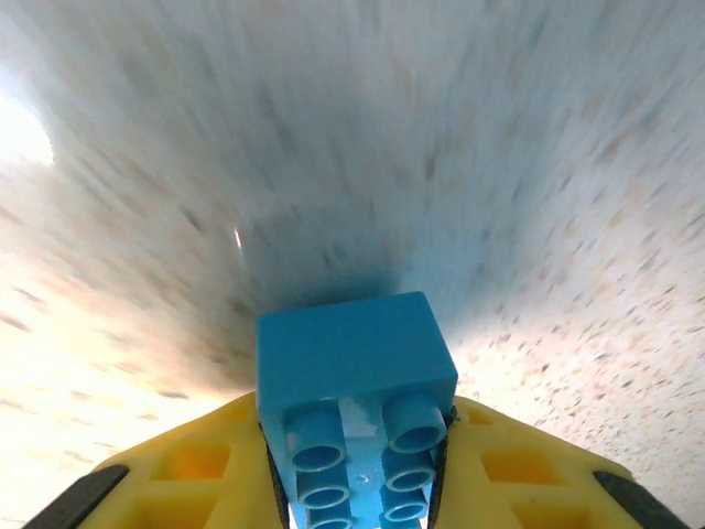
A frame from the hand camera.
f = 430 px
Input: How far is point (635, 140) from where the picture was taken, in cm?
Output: It's about 8.3 centimetres away.
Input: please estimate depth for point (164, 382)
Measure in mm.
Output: It's about 91 millimetres away.
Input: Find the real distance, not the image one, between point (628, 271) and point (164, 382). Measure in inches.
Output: ~4.5 inches
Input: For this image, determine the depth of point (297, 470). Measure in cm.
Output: It's about 6.1 centimetres away.
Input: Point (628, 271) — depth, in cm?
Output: 10.9 centimetres.
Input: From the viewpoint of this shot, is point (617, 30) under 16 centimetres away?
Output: yes
